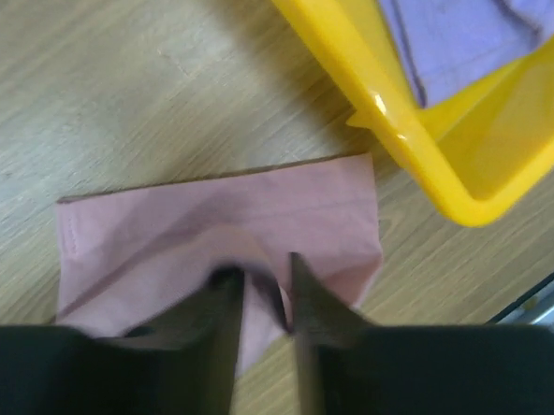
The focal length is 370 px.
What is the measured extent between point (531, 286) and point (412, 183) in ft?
0.434

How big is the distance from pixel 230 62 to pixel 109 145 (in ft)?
0.230

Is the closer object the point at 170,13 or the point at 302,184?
the point at 170,13

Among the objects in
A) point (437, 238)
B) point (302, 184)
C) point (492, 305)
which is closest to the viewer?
point (302, 184)

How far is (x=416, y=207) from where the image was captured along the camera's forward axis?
22.2 centimetres

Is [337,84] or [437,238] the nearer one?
[337,84]

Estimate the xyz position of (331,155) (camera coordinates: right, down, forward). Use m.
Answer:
(0.030, -0.028, 0.201)

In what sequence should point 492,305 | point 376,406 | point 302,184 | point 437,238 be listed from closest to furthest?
point 376,406 → point 302,184 → point 437,238 → point 492,305

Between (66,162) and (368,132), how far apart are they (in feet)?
0.500

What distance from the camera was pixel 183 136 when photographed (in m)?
0.182

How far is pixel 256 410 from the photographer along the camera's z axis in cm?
23.6

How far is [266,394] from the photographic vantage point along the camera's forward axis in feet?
0.769

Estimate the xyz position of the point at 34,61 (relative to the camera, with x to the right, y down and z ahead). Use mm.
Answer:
(-105, -63, 160)

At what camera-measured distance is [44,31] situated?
158mm

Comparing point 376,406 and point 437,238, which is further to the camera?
point 437,238

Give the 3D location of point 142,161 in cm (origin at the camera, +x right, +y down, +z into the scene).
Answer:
(-6.5, -2.3, 18.1)

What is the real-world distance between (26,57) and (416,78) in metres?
0.180

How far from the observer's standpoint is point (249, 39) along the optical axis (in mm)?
177

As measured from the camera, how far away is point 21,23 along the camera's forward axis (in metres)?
0.156

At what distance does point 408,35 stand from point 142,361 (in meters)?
0.190

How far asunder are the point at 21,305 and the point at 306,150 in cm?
16.6

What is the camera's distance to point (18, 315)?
0.612 feet

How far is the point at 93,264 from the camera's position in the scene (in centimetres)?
18.7
